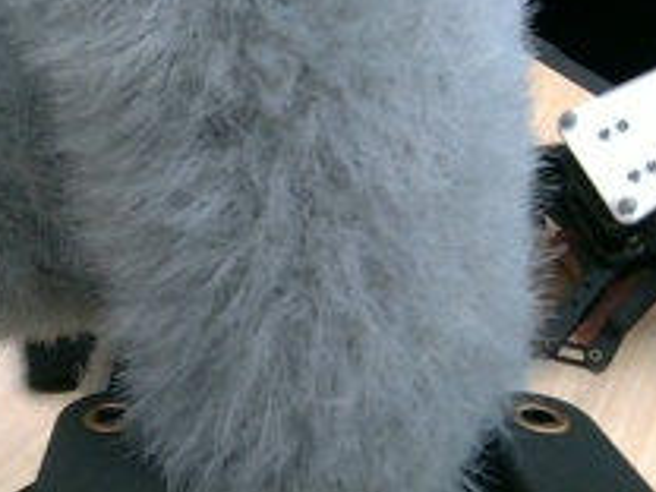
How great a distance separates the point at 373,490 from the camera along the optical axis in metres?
0.066

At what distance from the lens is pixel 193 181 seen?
62 mm

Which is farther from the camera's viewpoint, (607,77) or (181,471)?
(607,77)

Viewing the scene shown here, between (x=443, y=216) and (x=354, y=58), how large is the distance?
0.68 inches

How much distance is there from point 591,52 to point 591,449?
600 millimetres

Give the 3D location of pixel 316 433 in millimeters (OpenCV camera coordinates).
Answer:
(-1, 18, 64)

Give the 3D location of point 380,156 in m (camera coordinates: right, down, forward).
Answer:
(0.004, -0.008, 0.064)

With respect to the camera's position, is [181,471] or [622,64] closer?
[181,471]

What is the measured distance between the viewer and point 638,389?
40.0 centimetres

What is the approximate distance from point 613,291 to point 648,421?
0.102m

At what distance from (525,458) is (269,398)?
0.028 metres

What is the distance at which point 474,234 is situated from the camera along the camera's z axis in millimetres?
71

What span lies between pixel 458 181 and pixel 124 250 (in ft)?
0.108

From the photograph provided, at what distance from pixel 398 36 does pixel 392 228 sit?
0.017 meters

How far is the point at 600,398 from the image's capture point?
388 mm

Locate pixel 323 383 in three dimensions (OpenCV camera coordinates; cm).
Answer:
(-0.1, 1.3, 6.4)

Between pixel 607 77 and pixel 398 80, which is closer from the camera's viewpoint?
pixel 398 80

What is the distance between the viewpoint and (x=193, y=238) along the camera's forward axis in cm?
6.2

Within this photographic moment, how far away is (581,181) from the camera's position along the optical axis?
33.0 centimetres

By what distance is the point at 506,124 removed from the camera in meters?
0.073

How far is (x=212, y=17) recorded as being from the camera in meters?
0.059
